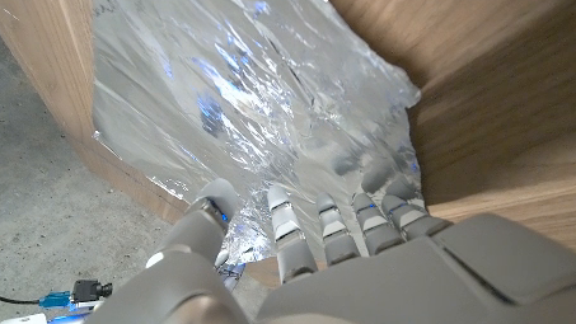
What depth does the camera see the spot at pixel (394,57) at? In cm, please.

12.2 centimeters or so.

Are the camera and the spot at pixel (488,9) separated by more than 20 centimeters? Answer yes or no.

no

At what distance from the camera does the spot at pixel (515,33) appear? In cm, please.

That's 9.6 centimeters.

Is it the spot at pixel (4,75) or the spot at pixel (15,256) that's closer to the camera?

Going with the spot at pixel (15,256).

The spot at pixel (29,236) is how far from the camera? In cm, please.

Maybe 67.4 centimeters.

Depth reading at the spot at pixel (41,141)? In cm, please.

The depth is 74.6 centimeters.

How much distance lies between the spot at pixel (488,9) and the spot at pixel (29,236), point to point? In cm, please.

Roughly 89.2 centimeters in a straight line.

